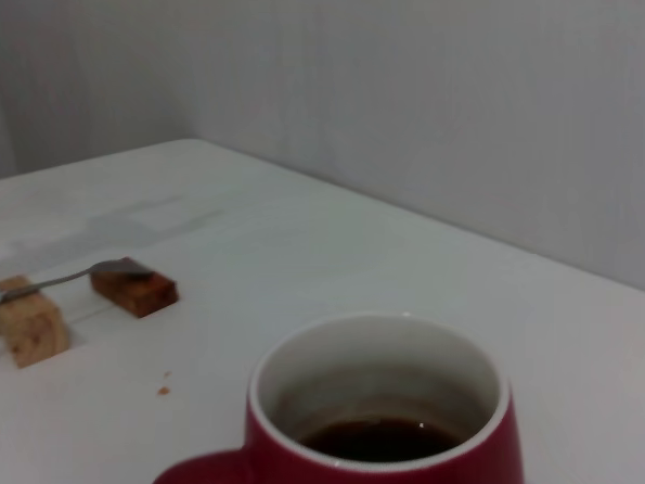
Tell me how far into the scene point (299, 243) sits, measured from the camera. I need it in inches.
approx. 20.3 inches
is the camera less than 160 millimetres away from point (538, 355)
no
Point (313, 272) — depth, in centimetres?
approx. 47.4 centimetres
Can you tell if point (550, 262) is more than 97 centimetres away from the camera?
no
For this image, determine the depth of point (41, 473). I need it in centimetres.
approx. 31.5 centimetres
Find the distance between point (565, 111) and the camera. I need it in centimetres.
approx. 40.8 centimetres
